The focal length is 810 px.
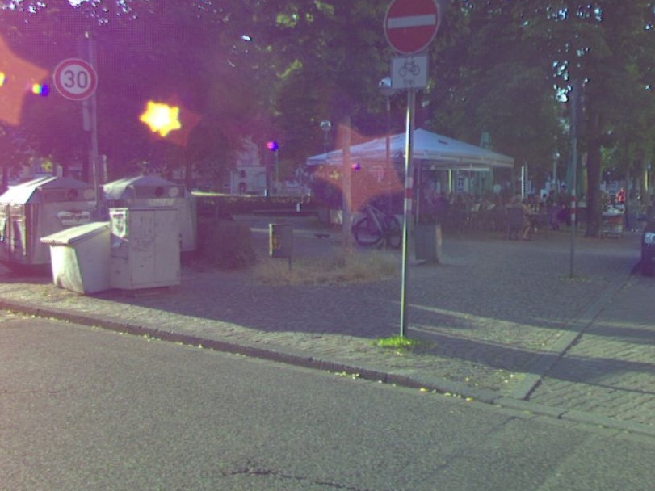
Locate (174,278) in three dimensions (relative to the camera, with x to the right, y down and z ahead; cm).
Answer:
(-195, 40, 1102)

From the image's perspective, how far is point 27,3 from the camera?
677 inches

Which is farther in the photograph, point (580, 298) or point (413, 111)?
point (413, 111)

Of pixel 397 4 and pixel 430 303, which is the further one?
pixel 430 303

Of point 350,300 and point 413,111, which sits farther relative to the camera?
point 413,111

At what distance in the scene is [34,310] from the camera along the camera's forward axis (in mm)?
10669

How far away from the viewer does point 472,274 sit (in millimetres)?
12696

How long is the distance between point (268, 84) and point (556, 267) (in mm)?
8473

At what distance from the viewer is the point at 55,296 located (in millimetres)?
11365

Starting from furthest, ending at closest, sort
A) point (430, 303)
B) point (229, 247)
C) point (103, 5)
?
point (103, 5) → point (229, 247) → point (430, 303)

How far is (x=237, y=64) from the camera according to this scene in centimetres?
1870

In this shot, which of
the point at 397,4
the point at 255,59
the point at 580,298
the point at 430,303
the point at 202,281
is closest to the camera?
the point at 397,4

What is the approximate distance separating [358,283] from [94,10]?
377 inches

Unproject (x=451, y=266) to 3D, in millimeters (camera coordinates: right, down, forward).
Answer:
(2176, 365, 13941)

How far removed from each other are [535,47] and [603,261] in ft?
25.4

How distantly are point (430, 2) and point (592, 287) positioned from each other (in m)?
6.38

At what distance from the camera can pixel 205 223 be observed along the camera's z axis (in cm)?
1603

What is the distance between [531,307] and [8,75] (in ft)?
38.9

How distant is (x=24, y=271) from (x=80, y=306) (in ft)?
13.4

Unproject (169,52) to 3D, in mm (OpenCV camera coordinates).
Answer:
(-2982, -3595, 15767)

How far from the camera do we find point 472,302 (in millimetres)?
9968

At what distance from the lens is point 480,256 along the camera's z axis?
53.5 feet

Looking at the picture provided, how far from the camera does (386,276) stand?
12107 millimetres
